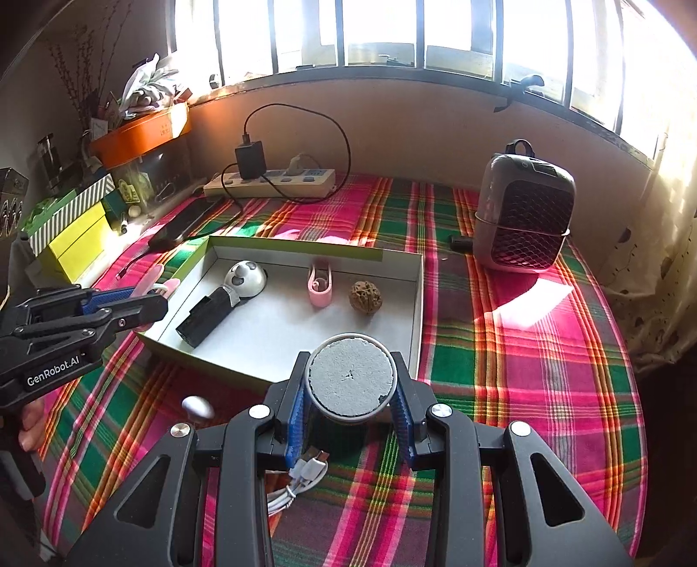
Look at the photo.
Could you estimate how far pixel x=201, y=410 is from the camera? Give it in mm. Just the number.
155
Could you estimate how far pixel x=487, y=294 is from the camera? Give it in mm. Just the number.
253
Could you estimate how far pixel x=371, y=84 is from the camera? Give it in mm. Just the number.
363
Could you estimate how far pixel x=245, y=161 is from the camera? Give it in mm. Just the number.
418
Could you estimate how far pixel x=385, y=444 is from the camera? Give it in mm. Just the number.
159
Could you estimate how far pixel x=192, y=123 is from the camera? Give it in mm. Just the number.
477
